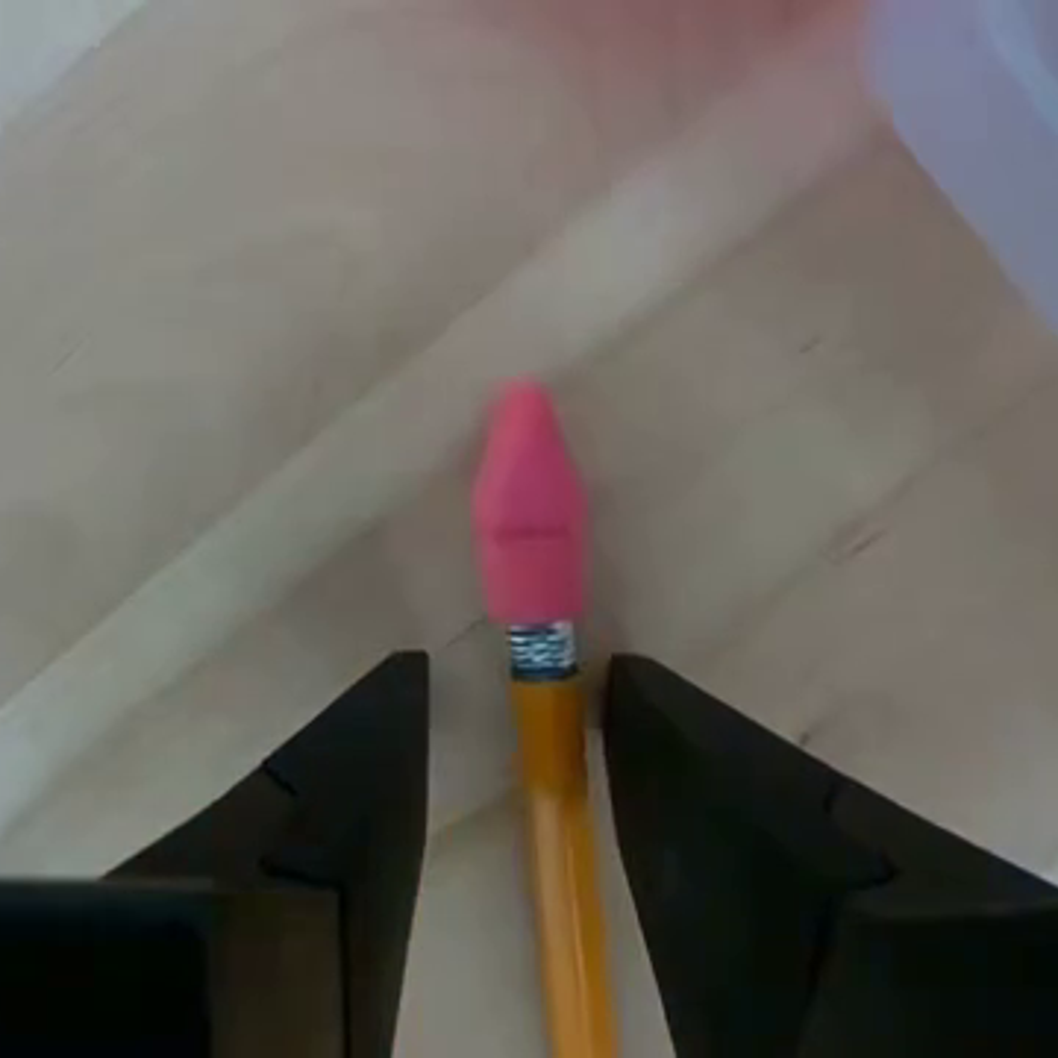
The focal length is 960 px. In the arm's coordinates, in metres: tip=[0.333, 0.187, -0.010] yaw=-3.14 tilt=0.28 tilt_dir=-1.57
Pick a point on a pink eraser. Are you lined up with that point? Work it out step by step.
Pink eraser: pixel (530, 492)
Where the gripper would land: (519, 703)
Offset right in the picture ≈ 0.000 m
Offset up in the picture ≈ 0.024 m
Picture right, in the arm's axes = (cos(yaw), sin(yaw)) = (cos(-3.14), sin(-3.14)) = (-1.000, -0.002)
Picture up, in the arm's axes = (-sin(yaw), cos(yaw)) = (0.002, -1.000)
Move = offset right * picture right + offset up * picture up = 0.000 * (-1.000, -0.002) + 0.024 * (0.002, -1.000) = (0.000, -0.024) m
New position = tip + move = (0.333, 0.187) + (0.000, -0.024) = (0.333, 0.163) m
Length of the move = sqrt(0.000^2 + (-0.024)^2) = 0.024 m
Lined up (within 0.02 m)? 0.024 >= 0.02, so no
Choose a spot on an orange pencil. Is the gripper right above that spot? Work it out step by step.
Orange pencil: pixel (556, 853)
Where the gripper would land: (519, 703)
Offset right in the picture ≈ 0.004 m
Offset up in the picture ≈ -0.015 m
Picture right, in the arm's axes = (cos(yaw), sin(yaw)) = (cos(-3.14), sin(-3.14)) = (-1.000, -0.002)
Picture up, in the arm's axes = (-sin(yaw), cos(yaw)) = (0.002, -1.000)
Move = offset right * picture right + offset up * picture up = 0.004 * (-1.000, -0.002) + (-0.015) * (0.002, -1.000) = (-0.004, 0.015) m
New position = tip + move = (0.333, 0.187) + (-0.004, 0.015) = (0.329, 0.202) m
Length of the move = sqrt((-0.004)^2 + 0.015^2) = 0.016 m
Lined up (within 0.02 m)? 0.016 < 0.02, so yes
